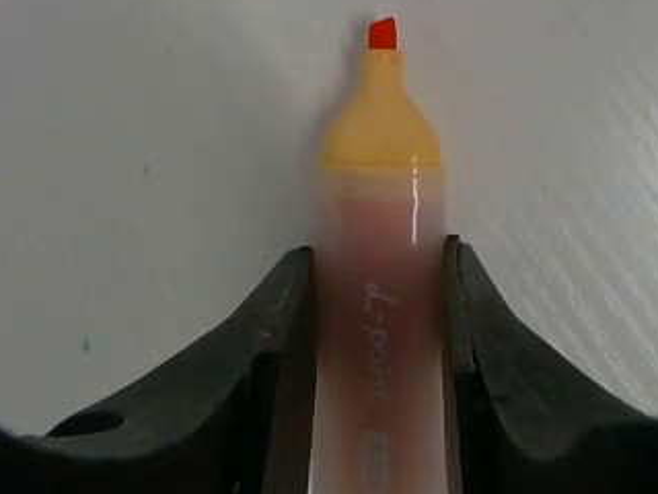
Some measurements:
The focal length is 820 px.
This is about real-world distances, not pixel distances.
**Question:** How distant is point <181, 153> from point <484, 153>?
**Answer:** 5.6 centimetres

**Question:** How distant is point <87, 68> from point <42, 309>?
**Answer:** 4.6 centimetres

**Question:** How distant is point <221, 116> from point <523, 245>?
**Answer:** 6.0 centimetres

**Question:** depth from camera for point <70, 128>
**Answer:** 15.4 centimetres

